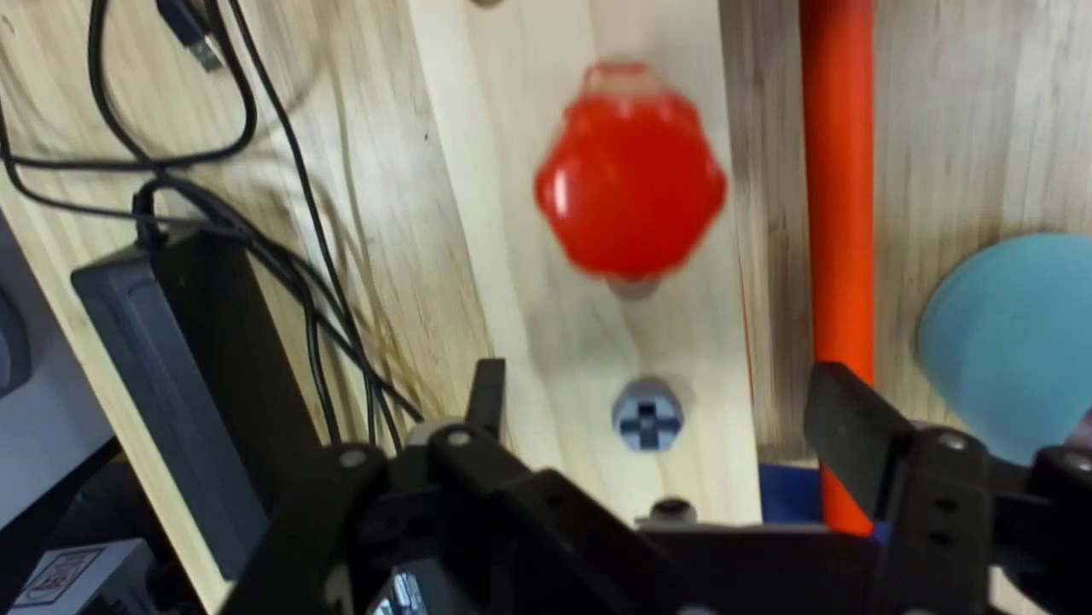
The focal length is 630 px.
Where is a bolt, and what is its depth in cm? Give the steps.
Position in the image: (647, 417)
Edges: (647, 377), (647, 452)
Span in the image = 452 - 377 = 75 px
Physical span ≈ 2.0 cm
Depth = focal length * physical span / span in the image = 630 * 2.0 / 75 = 16.8 cm
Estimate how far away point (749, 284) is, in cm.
28.5
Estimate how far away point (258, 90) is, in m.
0.278
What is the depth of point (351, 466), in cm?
10.7
